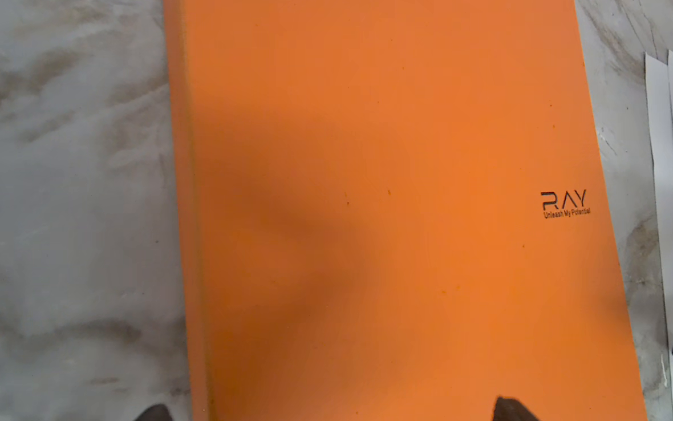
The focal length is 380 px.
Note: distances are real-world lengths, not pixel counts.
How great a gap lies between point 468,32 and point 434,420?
0.163 m

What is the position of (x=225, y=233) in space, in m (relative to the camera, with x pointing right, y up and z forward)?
(-0.035, -0.007, 0.119)

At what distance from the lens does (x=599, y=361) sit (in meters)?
0.197

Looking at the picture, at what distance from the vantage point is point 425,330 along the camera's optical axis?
0.152 m

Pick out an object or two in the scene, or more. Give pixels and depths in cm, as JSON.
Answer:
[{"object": "cover", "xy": [388, 145], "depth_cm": 15.7}]

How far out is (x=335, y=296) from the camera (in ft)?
0.448

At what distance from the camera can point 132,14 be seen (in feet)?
0.425

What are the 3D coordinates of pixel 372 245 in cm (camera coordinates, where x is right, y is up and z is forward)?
(1.4, -1.3, 14.7)

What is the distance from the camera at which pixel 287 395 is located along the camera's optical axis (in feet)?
0.404

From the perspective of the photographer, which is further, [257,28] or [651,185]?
[651,185]

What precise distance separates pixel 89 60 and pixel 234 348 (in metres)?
0.097

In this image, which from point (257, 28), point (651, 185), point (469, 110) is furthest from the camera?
point (651, 185)

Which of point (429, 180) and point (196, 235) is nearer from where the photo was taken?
point (196, 235)

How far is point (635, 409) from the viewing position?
0.676 feet

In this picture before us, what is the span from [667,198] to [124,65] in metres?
0.326

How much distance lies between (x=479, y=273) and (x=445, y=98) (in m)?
0.075

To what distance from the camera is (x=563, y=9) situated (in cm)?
22.6

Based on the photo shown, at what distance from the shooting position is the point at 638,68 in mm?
273
